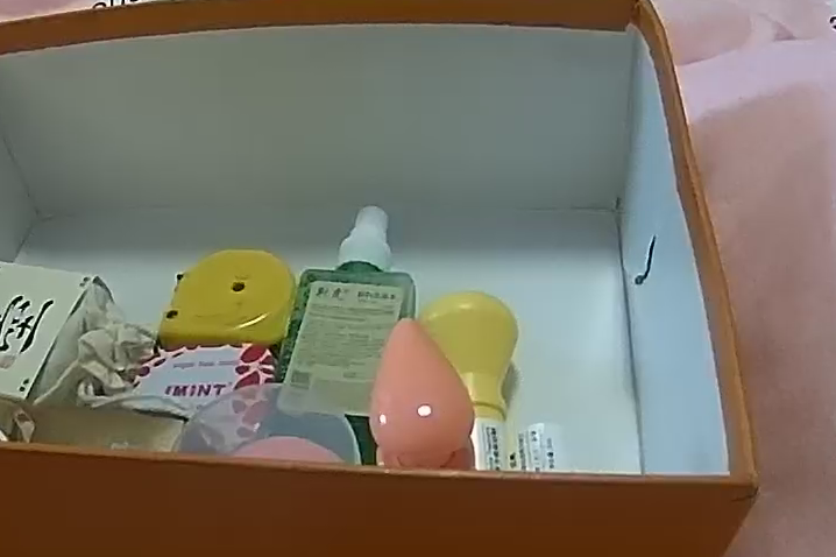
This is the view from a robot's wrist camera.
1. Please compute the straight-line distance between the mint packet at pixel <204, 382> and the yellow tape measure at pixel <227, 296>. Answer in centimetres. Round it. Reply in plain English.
The distance of the mint packet at pixel <204, 382> from the yellow tape measure at pixel <227, 296> is about 4 centimetres.
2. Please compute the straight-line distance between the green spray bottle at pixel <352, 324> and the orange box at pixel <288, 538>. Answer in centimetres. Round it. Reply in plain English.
The distance of the green spray bottle at pixel <352, 324> from the orange box at pixel <288, 538> is about 13 centimetres.
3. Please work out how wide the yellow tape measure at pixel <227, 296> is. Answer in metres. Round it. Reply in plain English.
The width of the yellow tape measure at pixel <227, 296> is 0.05 metres.
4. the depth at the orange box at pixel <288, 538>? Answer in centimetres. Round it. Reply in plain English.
In this image, the depth of the orange box at pixel <288, 538> is roughly 21 centimetres.
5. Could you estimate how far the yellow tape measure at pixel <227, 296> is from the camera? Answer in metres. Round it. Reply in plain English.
The distance from the camera to the yellow tape measure at pixel <227, 296> is 0.34 metres.
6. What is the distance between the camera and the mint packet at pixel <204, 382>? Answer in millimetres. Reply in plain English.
Relative to the camera, the mint packet at pixel <204, 382> sits at a depth of 317 millimetres.
